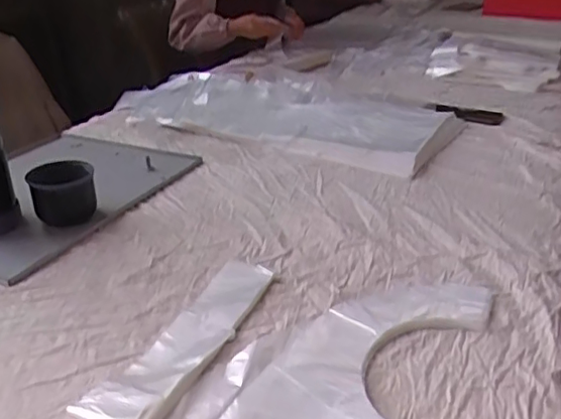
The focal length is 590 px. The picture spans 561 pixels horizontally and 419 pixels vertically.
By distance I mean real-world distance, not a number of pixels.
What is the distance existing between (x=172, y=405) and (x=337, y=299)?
220 millimetres

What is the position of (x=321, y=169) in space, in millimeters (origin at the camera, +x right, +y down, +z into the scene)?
(67, -66, 981)

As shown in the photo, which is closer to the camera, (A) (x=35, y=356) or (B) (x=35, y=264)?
(A) (x=35, y=356)

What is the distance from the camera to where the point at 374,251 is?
738 millimetres

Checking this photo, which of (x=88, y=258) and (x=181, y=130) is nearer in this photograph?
(x=88, y=258)

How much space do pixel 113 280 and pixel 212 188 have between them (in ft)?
0.881

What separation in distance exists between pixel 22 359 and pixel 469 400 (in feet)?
1.406

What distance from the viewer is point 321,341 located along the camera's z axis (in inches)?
22.91

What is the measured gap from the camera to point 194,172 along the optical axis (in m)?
1.002

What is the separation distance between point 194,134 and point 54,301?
52.2cm

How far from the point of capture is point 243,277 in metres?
0.697

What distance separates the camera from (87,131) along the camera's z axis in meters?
1.204

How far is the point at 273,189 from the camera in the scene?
3.036 ft

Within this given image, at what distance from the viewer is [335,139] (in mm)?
1072

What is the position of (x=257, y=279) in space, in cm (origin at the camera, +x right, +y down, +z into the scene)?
(-2.6, 8.1, 68.9)

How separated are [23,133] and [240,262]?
3.562 ft

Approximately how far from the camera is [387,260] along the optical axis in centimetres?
72.9

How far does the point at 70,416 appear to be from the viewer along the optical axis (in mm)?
506

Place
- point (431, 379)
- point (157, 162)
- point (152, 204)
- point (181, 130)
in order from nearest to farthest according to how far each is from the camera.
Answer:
1. point (431, 379)
2. point (152, 204)
3. point (157, 162)
4. point (181, 130)

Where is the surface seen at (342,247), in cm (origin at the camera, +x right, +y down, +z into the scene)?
(7.9, 4.8, 75.9)

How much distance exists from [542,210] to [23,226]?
735 millimetres

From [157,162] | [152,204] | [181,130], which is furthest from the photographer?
[181,130]

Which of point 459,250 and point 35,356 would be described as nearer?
point 35,356
